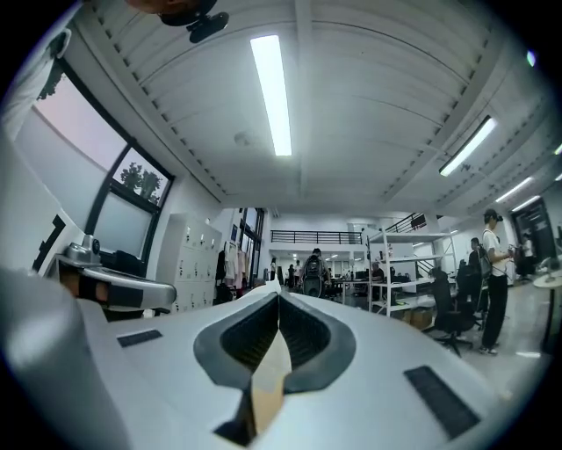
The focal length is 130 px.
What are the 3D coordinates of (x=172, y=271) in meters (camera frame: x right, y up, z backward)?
(-1.278, -0.507, -1.275)

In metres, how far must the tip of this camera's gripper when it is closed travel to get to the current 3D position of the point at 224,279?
3.040

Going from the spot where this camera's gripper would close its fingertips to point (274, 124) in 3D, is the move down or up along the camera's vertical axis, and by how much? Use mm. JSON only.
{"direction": "up", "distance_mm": 1011}

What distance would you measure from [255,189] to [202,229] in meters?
1.377

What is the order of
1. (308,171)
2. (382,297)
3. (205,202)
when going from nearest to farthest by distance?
(308,171), (205,202), (382,297)

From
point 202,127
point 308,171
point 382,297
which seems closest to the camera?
point 202,127

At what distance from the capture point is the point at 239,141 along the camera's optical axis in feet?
3.879

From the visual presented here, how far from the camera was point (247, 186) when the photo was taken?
2598mm

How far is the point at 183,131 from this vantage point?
52.10 inches

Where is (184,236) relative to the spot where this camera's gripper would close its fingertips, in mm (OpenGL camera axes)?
(-1168, -52, -1316)

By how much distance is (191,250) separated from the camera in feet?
5.046

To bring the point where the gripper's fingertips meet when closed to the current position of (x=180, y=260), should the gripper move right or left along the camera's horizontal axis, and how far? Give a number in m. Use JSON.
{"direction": "left", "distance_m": 1.187}

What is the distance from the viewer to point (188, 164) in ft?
5.637

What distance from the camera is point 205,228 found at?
71.56 inches

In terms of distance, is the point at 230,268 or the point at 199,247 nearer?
the point at 199,247

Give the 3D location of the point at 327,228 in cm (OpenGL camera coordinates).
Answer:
(169.9, -2.4, -460.4)

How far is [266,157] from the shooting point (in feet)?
6.086

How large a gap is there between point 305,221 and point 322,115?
3.753 metres

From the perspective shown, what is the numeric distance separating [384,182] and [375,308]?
2.608m

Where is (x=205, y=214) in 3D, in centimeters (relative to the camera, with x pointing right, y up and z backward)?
(-144.4, 25.7, -233.1)

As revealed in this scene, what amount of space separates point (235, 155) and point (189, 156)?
0.765 meters

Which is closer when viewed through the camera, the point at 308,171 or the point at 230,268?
the point at 308,171

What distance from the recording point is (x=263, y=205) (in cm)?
273.7

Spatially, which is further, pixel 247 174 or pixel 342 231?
pixel 342 231

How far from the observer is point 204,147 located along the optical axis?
162.7 centimetres

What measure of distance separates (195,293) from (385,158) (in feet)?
11.093

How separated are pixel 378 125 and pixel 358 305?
3.880 metres
